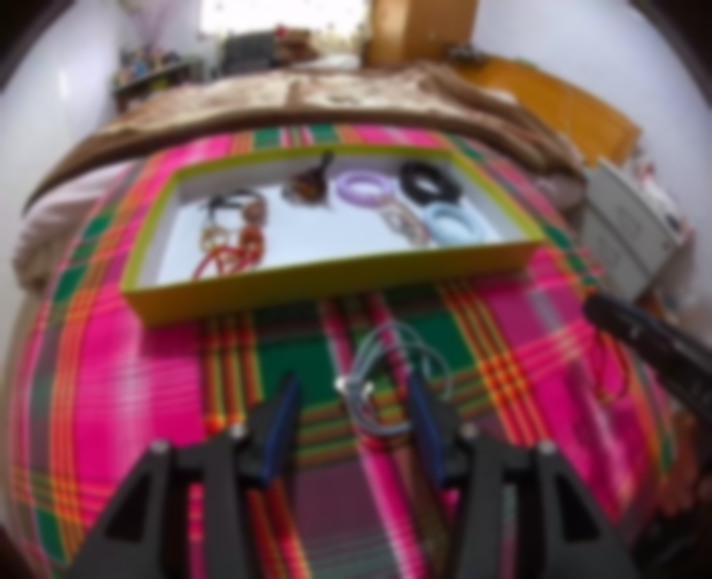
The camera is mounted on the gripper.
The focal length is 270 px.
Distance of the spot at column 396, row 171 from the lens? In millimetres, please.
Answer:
249 mm
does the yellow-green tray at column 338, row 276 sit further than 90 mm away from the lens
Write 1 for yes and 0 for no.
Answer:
1
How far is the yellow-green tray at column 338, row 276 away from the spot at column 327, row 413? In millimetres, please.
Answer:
67 mm
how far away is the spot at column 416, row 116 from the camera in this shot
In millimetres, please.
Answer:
458 mm
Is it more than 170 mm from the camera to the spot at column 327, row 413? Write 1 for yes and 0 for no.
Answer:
0
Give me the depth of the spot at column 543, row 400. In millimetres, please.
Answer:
127 mm
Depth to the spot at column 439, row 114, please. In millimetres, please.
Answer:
476 mm
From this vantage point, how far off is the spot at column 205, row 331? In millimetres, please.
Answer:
135 mm
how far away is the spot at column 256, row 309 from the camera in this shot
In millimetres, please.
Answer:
146 mm
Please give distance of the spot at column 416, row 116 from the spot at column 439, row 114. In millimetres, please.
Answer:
69 mm
